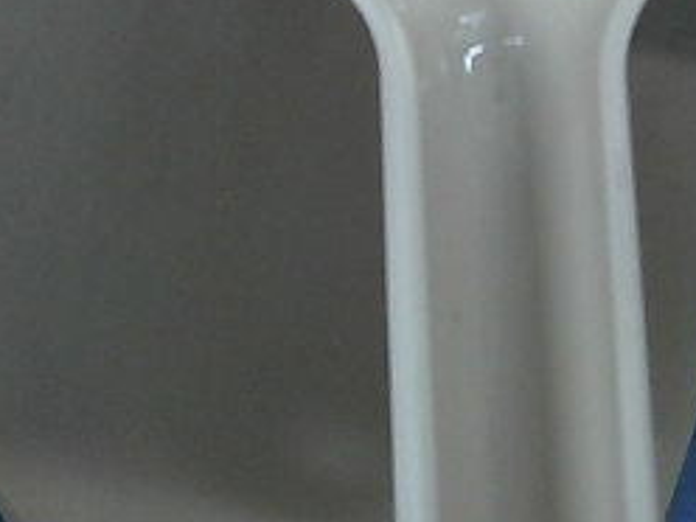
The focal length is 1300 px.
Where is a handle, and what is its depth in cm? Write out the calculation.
Position in the image: (526, 512)
Edges: (397, 450), (649, 438)
Size in the image = √((649 - 397)² + (450 - 438)²) = 252 px
True size ≈ 2.8 cm
Distance = focal length × true size / size in the image = 1300 × 2.8 / 252 = 14.4 cm
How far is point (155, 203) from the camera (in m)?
0.255
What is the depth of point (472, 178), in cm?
16.0
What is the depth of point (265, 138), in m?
0.254
